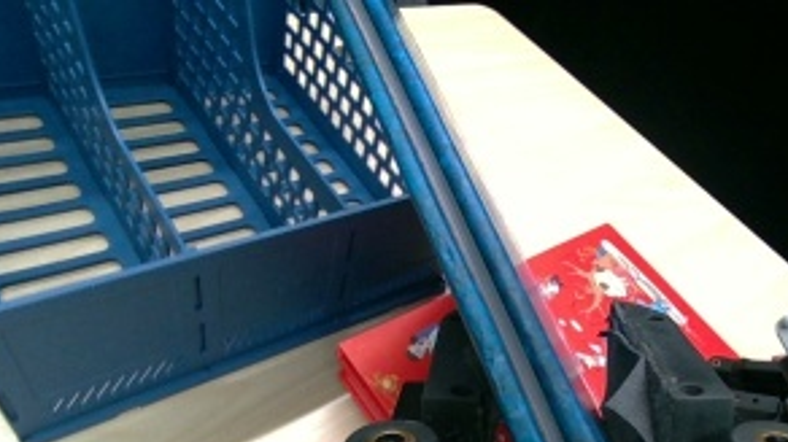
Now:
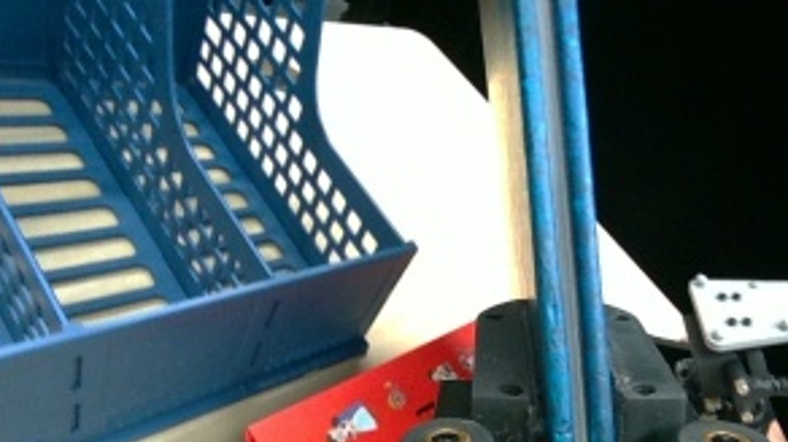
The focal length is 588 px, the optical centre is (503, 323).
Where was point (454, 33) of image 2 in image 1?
[529, 11]
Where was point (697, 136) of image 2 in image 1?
out of view
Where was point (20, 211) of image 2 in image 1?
[154, 189]
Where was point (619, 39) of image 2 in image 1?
out of view
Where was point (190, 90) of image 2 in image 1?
[280, 79]
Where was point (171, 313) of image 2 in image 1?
[264, 239]
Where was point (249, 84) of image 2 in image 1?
[325, 62]
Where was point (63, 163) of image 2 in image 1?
[183, 149]
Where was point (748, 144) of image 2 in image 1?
out of view
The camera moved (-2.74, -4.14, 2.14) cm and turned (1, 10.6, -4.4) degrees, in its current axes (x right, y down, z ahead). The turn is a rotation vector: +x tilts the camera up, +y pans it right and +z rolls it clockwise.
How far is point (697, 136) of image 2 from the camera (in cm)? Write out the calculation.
In image 1: out of view, so can't triangulate
Estimated depth ≈ 120.1 cm
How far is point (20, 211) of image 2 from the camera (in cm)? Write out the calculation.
In image 1: (154, 189)
Lens distortion: small
Corrected for the turn = (154, 189) rotated by (-1, -10.6, 4.4) degrees = (2, 147)
Shift in y = 147 − 211 = -64 px
Pixels from centre = 147 − 323 = -176 px
Depth = (focal length × move down − pixels from centre × move ahead) ÷ shift = (588 × (-4.14) − (-176) × 2.14) ÷ (-64) = (-2434.32 − (-376.64)) ÷ (-64) = -2057.68 ÷ (-64) = 32.2 cm
